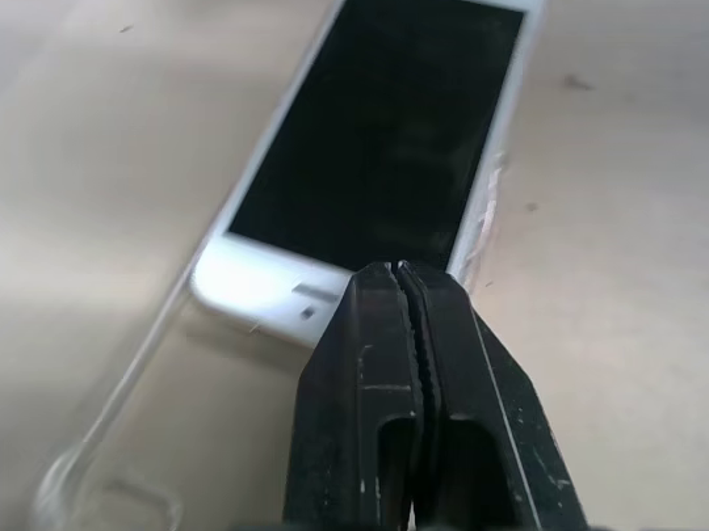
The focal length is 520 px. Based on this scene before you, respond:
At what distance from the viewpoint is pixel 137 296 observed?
11.2cm

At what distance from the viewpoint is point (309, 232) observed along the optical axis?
0.114m

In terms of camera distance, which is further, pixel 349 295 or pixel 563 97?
pixel 563 97

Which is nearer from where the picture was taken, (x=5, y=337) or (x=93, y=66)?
(x=5, y=337)

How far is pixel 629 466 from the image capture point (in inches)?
3.70

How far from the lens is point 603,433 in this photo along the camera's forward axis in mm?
97

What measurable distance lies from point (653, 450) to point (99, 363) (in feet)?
0.356

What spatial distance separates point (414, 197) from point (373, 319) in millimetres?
51

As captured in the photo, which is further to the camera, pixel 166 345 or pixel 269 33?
pixel 269 33

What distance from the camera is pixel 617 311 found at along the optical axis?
0.109 meters

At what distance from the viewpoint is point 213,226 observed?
0.118m

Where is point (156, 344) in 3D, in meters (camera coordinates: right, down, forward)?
(-0.041, 0.016, 0.106)

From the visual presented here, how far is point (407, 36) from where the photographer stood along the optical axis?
138mm

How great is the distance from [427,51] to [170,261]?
0.278ft

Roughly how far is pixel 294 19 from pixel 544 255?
10.1cm

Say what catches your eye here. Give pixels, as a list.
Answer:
- clear plastic phone case [146, 445]

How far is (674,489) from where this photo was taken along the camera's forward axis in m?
0.092

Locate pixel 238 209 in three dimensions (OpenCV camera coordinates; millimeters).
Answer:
(-26, -13, 118)
